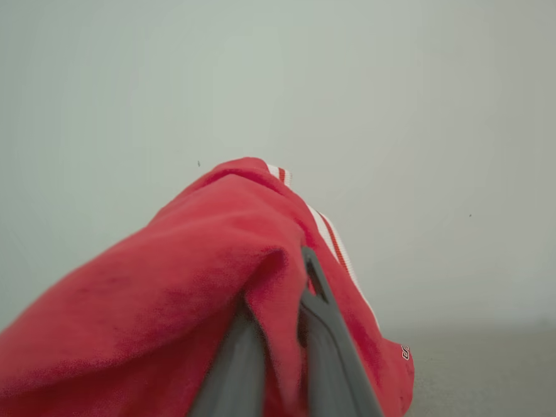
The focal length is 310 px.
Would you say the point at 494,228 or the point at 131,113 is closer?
the point at 131,113

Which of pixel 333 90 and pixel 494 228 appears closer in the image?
pixel 333 90

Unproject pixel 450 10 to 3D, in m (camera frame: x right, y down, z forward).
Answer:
(0.285, -0.329, 0.510)

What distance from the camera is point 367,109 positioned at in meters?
0.53

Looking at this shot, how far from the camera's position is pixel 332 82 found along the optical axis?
1.687 ft

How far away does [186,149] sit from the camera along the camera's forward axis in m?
0.51

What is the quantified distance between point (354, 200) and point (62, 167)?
1.575ft

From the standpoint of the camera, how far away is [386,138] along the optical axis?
544mm

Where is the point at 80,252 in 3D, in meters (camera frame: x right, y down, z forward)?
(-0.330, 0.073, 0.516)

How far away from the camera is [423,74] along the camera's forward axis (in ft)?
1.73

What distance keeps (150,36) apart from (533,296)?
898 millimetres

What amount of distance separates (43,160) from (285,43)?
0.41 metres

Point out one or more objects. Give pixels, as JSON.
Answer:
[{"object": "red fabric", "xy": [174, 299]}]

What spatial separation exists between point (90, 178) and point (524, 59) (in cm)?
77.7

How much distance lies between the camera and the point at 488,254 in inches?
23.67

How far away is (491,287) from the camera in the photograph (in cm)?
61.6

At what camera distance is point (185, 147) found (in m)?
0.51
